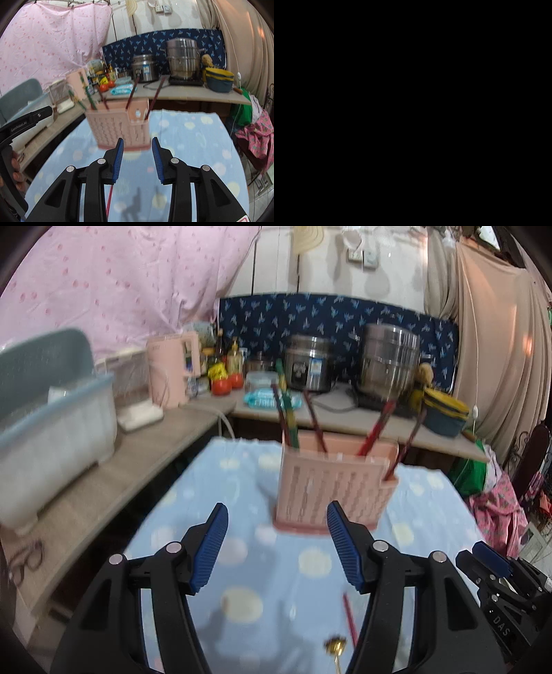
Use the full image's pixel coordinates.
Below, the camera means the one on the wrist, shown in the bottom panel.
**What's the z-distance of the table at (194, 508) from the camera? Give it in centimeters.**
Estimated at 33.6 cm.

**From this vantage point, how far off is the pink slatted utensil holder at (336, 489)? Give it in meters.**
The pink slatted utensil holder at (336, 489) sits about 0.278 m away.

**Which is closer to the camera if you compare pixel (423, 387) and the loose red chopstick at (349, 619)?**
The loose red chopstick at (349, 619) is the nearer one.

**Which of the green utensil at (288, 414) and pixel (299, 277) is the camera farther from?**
Pixel (299, 277) is the more distant one.

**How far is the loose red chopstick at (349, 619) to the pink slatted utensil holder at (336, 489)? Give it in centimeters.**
Roughly 18.2 cm in a straight line.

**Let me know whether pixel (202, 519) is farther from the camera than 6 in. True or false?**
true

